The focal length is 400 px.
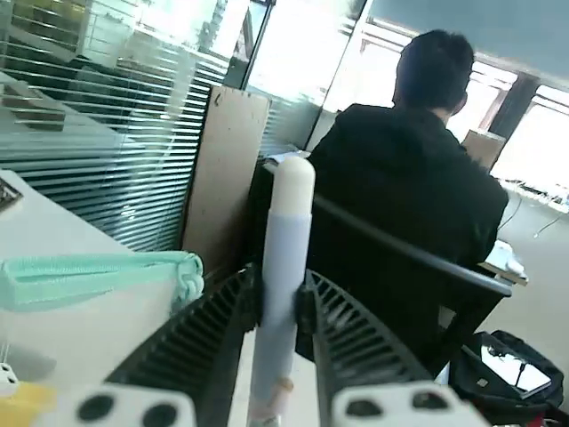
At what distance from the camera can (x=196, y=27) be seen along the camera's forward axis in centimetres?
104.7

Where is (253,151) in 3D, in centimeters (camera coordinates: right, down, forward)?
(-13.5, -21.5, 138.3)

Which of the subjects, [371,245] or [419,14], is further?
[419,14]

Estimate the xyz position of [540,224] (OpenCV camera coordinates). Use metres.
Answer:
(1.167, 0.050, 1.900)

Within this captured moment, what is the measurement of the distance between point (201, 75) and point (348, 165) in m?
0.55

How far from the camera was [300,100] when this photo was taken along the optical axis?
1.65 meters

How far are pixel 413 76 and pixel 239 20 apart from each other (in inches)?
22.47

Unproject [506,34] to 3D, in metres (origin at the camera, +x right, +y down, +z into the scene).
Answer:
(0.915, -0.770, 1.722)

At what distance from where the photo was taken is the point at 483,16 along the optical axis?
173.4 centimetres

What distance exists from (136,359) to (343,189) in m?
0.78

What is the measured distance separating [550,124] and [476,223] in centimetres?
140.1

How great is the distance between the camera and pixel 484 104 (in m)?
1.84

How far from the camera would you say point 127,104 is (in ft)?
3.15

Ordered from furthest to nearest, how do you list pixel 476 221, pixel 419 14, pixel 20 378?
1. pixel 419 14
2. pixel 476 221
3. pixel 20 378

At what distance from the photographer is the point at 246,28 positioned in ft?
3.93

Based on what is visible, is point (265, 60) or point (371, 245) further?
point (265, 60)

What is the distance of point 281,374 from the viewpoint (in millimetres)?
136

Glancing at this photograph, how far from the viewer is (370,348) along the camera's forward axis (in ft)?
0.30

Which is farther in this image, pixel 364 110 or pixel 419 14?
pixel 419 14

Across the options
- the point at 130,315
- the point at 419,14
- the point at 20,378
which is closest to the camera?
the point at 20,378

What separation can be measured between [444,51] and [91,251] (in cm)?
78.0

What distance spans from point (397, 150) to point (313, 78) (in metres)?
0.99

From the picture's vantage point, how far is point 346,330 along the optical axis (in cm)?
9.8
